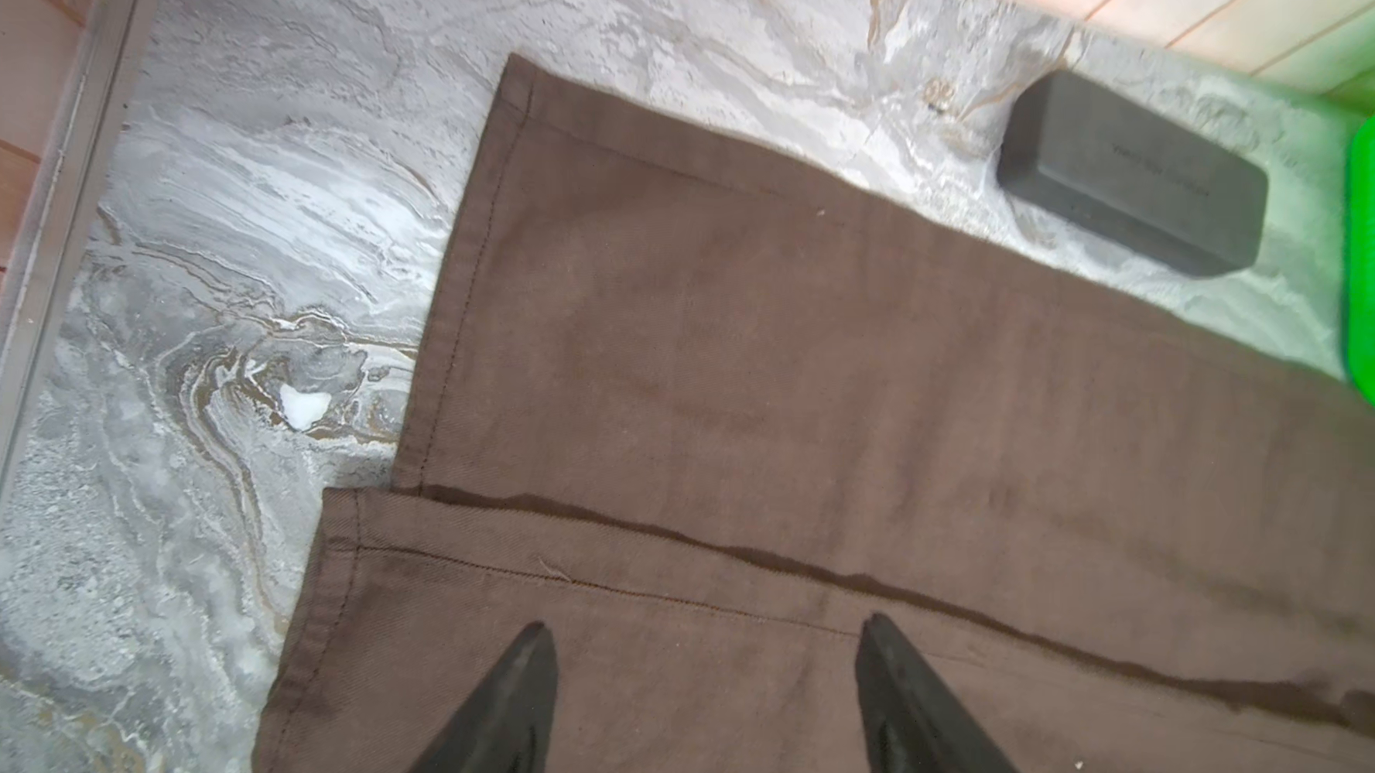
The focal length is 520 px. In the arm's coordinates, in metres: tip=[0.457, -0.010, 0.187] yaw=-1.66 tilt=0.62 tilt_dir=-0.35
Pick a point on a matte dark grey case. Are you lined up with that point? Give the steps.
Matte dark grey case: at (1094, 157)
Where the gripper would land if lowered straight down: (638, 506)
Offset right in the image ≈ 0.250 m
Offset up in the image ≈ 0.176 m
Image right, in the arm's axes = (cos(yaw), sin(yaw)) = (cos(-1.66), sin(-1.66)) = (-0.089, -0.996)
Image up, in the arm's axes = (-sin(yaw), cos(yaw)) = (0.996, -0.089)
Move = offset right × image right + offset up × image up = 0.250 × (-0.089, -0.996) + 0.176 × (0.996, -0.089) = (0.153, -0.265) m
Goal = tip + move = (0.457, -0.010) + (0.153, -0.265) = (0.610, -0.275) m
Length of the move = √(0.153² + (-0.265)²) = 0.306 m
Lined up (within 0.02 m)? 0.306 ≥ 0.02, so no
